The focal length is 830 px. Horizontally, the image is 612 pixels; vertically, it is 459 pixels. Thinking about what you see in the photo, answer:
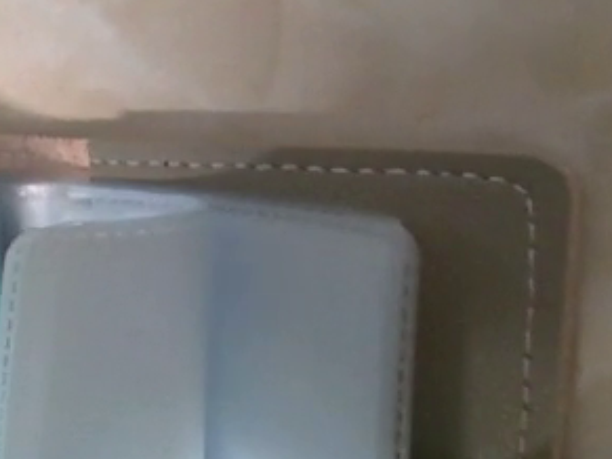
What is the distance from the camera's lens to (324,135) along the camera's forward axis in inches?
3.77

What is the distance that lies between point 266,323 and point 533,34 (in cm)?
4.1

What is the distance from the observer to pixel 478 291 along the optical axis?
0.093 m

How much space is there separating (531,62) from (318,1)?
0.023 m

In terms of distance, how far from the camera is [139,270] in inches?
3.72

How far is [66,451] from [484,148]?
5.8cm

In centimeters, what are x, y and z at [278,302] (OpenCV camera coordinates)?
(-0.3, 0.8, 9.3)

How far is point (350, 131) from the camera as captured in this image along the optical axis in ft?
0.310

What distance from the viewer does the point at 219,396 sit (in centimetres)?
9.6

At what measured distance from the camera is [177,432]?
0.096 meters

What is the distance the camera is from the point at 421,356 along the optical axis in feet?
0.322

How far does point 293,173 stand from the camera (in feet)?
0.324

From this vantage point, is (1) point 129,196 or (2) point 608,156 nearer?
(2) point 608,156

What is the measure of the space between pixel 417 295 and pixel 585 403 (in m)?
0.021

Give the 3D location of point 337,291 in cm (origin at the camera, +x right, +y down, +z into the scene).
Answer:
(0.3, 0.7, 9.0)

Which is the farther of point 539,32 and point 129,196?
point 129,196

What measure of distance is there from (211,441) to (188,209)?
0.092 feet

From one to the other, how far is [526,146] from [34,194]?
6.5cm

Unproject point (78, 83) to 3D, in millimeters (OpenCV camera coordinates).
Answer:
(-30, -19, 108)

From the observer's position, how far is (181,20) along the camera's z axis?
0.326 ft
